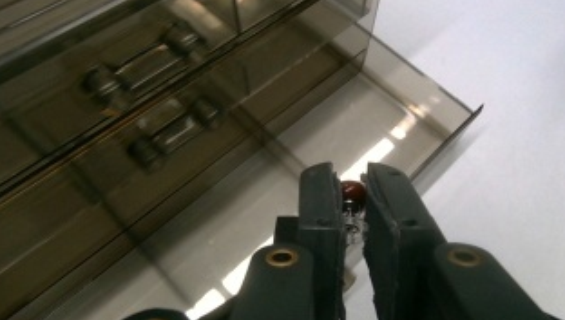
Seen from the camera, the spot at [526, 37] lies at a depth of 24.1 cm.
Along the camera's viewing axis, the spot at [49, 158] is 11.6 cm out.
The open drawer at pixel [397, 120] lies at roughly 20.7 cm from the camera.
